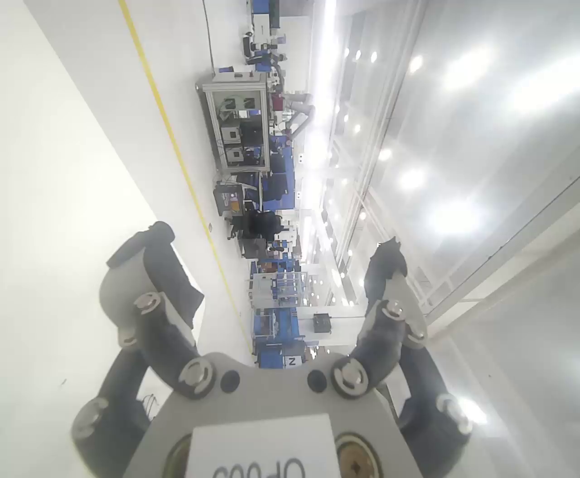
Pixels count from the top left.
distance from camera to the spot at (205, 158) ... 282.5 cm
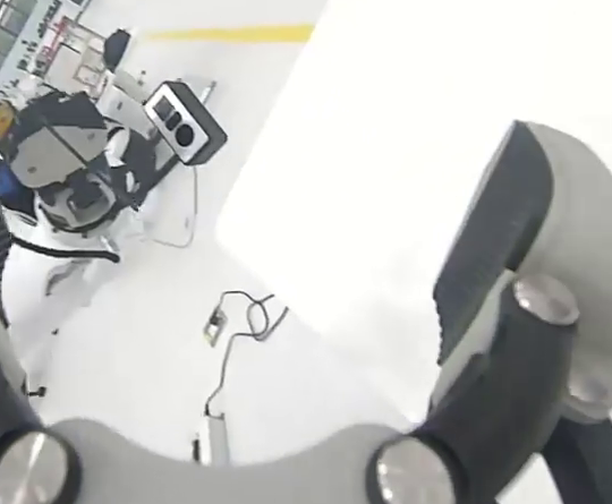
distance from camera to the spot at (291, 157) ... 73.1 cm
